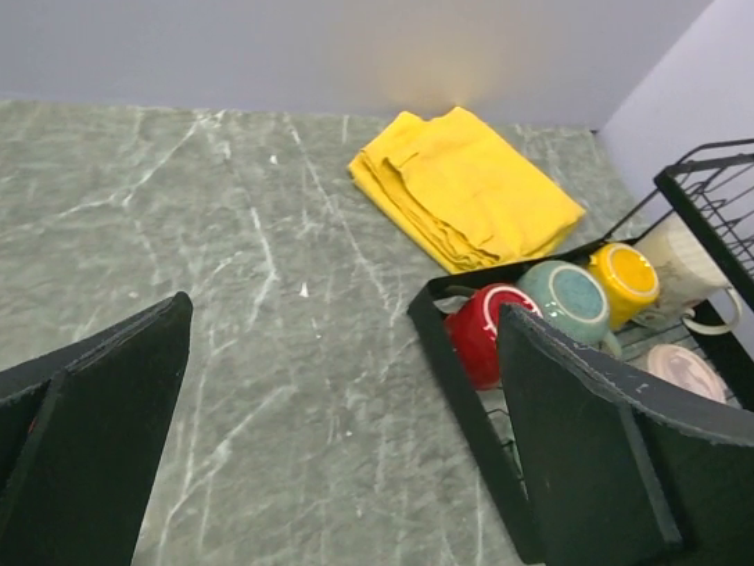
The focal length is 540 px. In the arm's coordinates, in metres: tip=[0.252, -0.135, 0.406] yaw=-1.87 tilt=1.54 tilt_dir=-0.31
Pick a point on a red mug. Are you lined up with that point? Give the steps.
Red mug: pixel (471, 328)
Going straight down, the gripper lands at: (201, 543)
Error right in the image ≈ 0.215 m
Error up in the image ≈ 0.190 m
Image right, in the arm's axes = (cos(yaw), sin(yaw)) = (cos(-1.87), sin(-1.87)) = (-0.295, -0.956)
Image up, in the arm's axes = (-sin(yaw), cos(yaw)) = (0.956, -0.295)
Move = error right × image right + error up × image up = 0.215 × (-0.295, -0.956) + 0.190 × (0.956, -0.295) = (0.118, -0.262) m
Target = tip + move = (0.252, -0.135) + (0.118, -0.262) = (0.370, -0.397) m
Length of the move = √(0.118² + (-0.262)²) = 0.287 m
Lined up (within 0.02 m)? 0.287 ≥ 0.02, so no
